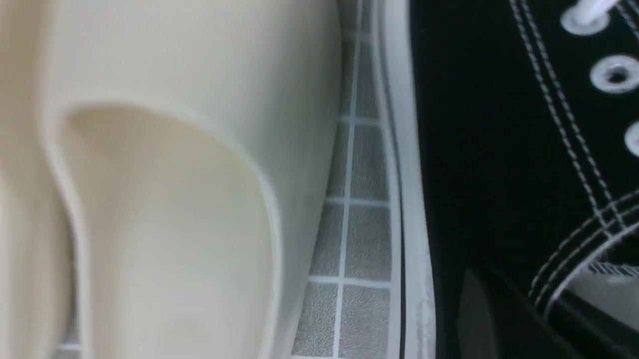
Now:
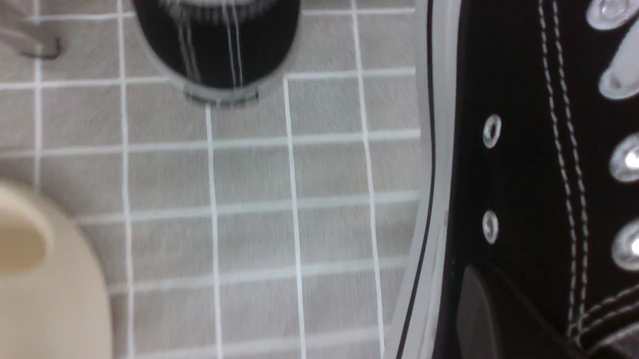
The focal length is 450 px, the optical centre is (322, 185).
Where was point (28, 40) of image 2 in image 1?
out of view
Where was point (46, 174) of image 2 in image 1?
out of view
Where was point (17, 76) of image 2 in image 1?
out of view
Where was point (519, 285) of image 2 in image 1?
on the gripper
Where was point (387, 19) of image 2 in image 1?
out of view
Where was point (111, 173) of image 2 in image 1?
out of view
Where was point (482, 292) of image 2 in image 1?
on the gripper
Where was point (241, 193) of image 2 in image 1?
out of view
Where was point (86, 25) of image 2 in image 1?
out of view
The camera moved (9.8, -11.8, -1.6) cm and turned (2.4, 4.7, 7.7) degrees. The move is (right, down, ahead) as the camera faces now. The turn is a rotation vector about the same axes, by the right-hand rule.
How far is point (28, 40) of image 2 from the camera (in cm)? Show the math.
In image 1: out of view, so can't triangulate
Depth ≈ 24.8 cm
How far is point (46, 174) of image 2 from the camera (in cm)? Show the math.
In image 1: out of view, so can't triangulate
Depth ≈ 25.1 cm
